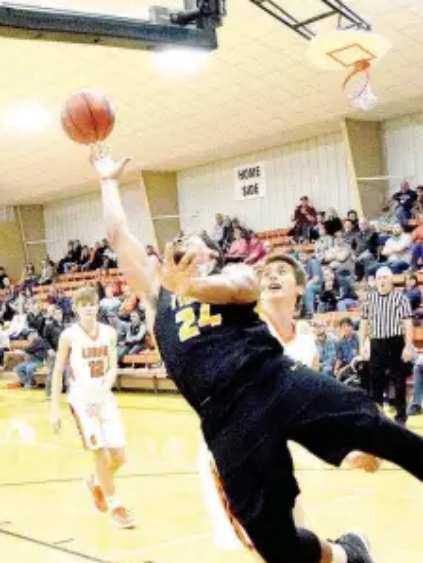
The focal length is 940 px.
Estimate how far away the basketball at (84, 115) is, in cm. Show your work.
Opposite edges: (60, 119), (115, 119)
Real size ≈ 20.6 cm
Size in the image = 115 - 60 = 55 px
Depth = focal length × real size / size in the image = 940 × 20.6 / 55 = 352.1 cm
